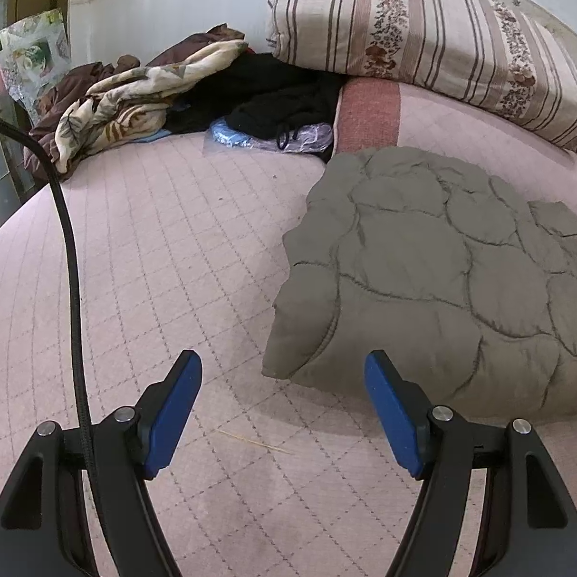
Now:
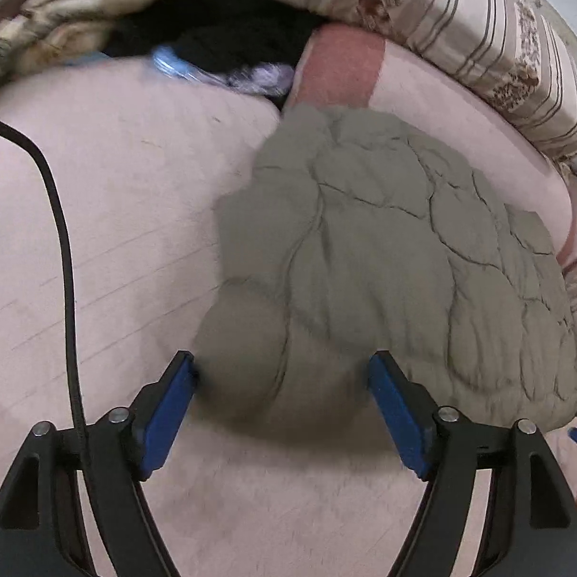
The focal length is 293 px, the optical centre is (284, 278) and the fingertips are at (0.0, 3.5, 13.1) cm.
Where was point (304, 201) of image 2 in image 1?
[345, 215]
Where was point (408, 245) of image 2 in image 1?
[424, 236]
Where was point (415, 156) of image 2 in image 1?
[434, 174]
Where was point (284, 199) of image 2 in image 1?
[330, 215]
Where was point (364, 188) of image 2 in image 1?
[389, 202]
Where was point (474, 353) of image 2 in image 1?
[494, 304]
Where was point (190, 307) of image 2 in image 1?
[270, 310]
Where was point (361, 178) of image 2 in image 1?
[386, 196]
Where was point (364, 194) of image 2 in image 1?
[388, 205]
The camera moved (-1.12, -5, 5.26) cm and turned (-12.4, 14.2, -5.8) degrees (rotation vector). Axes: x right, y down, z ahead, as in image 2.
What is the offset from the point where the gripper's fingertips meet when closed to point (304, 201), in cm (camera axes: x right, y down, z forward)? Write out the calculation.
In image 1: (345, 215)
Lens distortion: small
Corrected for the turn = (345, 215) rotated by (12.4, -14.2, 5.8) degrees = (283, 150)
Shift in y = 150 - 201 = -51 px
Pixels from centre = 150 - 278 = -128 px
Depth = (focal length × move down - pixels from centre × move ahead) / shift = (293 × (-5) - (-128) × 5.26) / (-51) = (-1465 - (-673.28)) / (-51) = -791.72 / (-51) = 15.5 cm
Right of the camera = (x - centre x) × depth / focal length = (304 - 284) × 15.5 / 293 = 1.1 cm
Down from the camera = (y - centre y) × depth / focal length = (201 - 278) × 15.5 / 293 = -4.1 cm
From the fingertips = (right, down, depth) - fingertips = (1.1, -4.1, 15.5) - (0.0, 3.5, 13.1) = (1.1, -7.6, 2.4) cm
Between the fingers? no
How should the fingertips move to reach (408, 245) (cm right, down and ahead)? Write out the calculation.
In image 1: (424, 236)
Lens distortion: significant, but it mostly cancels in the depth
Corrected for the turn = (424, 236) rotated by (12.4, -14.2, 5.8) degrees = (354, 185)
Shift in y = 185 - 245 = -60 px
Pixels from centre = 185 - 278 = -93 px
Depth = (focal length × move down - pixels from centre × move ahead) / shift = (293 × (-5) - (-93) × 5.26) / (-60) = (-1465 - (-489.18)) / (-60) = -975.82 / (-60) = 16.3 cm
Right of the camera ≈ 7.3 cm
Down from the camera ≈ -1.9 cm
From the fingertips = (right, down, depth) - fingertips = (7.3, -1.9, 16.3) - (0.0, 3.5, 13.1) = (7.3, -5.4, 3.2) cm
Between the fingers? no
